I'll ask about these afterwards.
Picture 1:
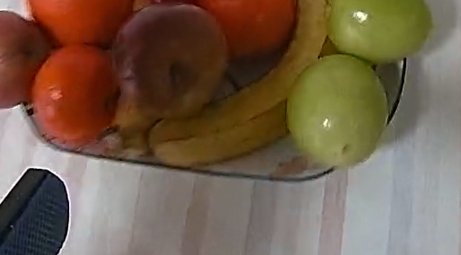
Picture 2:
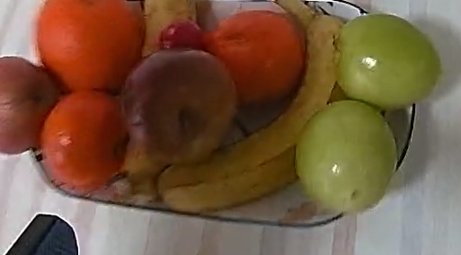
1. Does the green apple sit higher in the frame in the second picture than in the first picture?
No
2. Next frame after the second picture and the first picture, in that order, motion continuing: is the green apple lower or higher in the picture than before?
Higher
